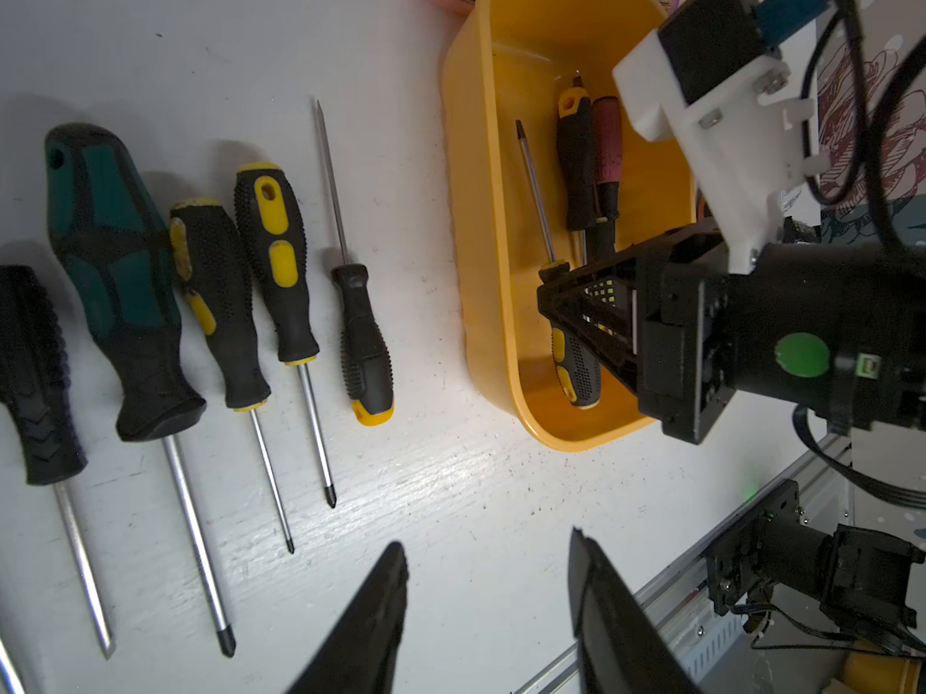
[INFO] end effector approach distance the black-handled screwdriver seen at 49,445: 1.8in
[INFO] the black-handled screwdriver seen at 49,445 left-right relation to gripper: Left
